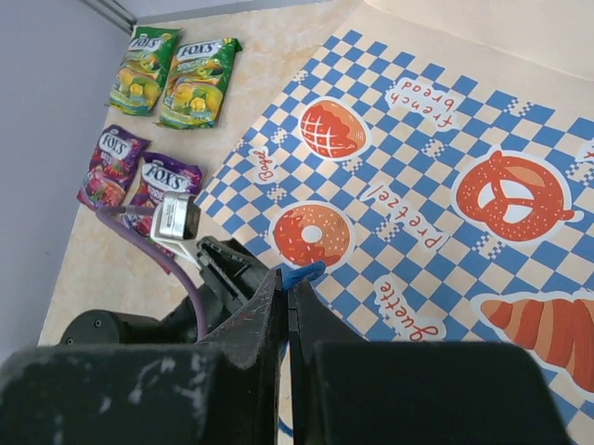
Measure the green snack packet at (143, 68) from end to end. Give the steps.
Actual size ≈ 16.6 cm
Edge pixels: (128, 113), (157, 28)
Size in the image = sqrt((157 - 128)^2 + (113 - 28)^2) = 90 px
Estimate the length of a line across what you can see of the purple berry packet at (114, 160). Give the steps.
Actual size ≈ 15.5 cm
Edge pixels: (92, 210), (128, 131)
Size in the image = sqrt((128 - 92)^2 + (210 - 131)^2) = 87 px
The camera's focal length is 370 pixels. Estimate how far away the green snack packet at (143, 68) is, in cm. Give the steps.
Depth = focal length * actual size / size in the image = 370 * 16.6 / 90 = 68.2 cm
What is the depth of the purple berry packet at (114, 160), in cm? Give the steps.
Depth = focal length * actual size / size in the image = 370 * 15.5 / 87 = 65.9 cm
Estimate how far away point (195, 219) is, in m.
0.340
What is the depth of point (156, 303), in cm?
55.9
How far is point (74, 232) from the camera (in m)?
0.704
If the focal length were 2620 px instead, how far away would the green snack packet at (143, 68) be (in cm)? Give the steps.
Depth = focal length * actual size / size in the image = 2620 * 16.6 / 90 = 483.2 cm
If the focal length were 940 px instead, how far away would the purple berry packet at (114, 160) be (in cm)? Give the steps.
Depth = focal length * actual size / size in the image = 940 * 15.5 / 87 = 167.5 cm
